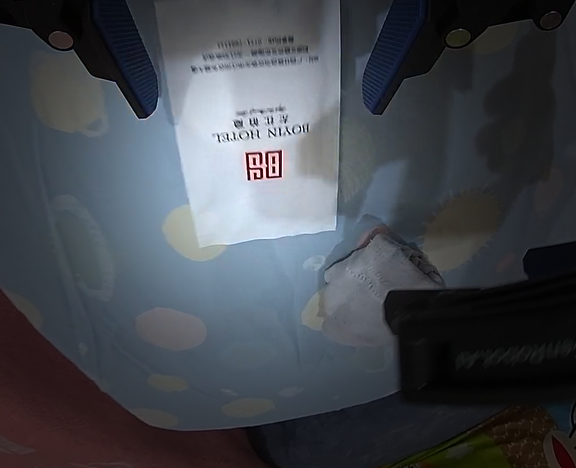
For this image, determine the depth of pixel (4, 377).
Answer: 8.8 in.
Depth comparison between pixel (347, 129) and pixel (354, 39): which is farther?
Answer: Pixel (347, 129).
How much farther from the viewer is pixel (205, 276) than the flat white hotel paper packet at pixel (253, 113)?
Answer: 2.0 in.
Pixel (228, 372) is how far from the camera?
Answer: 10.1 in.
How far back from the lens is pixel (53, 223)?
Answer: 5.9 in.
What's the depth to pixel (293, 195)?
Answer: 6.4 in.
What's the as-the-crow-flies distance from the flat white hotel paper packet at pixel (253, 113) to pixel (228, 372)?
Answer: 7.9 in.
